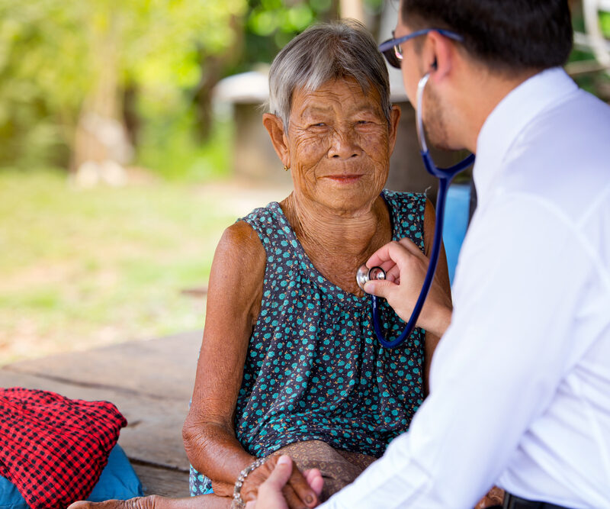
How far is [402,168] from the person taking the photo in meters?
3.63

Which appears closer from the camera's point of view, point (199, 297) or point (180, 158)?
point (199, 297)

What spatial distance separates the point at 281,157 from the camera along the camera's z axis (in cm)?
215

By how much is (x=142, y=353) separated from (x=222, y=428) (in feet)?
6.66

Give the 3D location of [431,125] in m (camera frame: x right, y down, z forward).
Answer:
(0.23, -0.24, 1.30)

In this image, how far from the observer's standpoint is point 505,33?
3.86 feet

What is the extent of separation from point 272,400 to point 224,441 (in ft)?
0.67

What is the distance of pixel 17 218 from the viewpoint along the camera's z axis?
10852 millimetres

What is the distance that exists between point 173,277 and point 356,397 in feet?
20.5

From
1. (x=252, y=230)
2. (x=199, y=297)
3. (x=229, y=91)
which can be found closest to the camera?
(x=252, y=230)

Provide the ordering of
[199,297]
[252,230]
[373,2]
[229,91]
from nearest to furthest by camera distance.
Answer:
[252,230] → [199,297] → [229,91] → [373,2]

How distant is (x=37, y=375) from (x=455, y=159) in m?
2.26

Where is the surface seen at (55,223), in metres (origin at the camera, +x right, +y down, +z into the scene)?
(-3.74, -0.46, 10.59)

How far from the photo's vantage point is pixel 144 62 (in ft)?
50.2

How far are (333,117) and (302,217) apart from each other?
1.02ft

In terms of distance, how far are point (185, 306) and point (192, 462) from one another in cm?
497

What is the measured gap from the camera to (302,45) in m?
2.01

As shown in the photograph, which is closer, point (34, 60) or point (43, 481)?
point (43, 481)

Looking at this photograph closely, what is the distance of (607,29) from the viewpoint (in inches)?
540

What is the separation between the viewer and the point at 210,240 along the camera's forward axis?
32.7 feet

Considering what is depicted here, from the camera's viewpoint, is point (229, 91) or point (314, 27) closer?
point (314, 27)

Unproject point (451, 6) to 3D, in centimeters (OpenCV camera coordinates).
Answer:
(25, -42, 119)

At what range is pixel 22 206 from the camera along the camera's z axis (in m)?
11.8
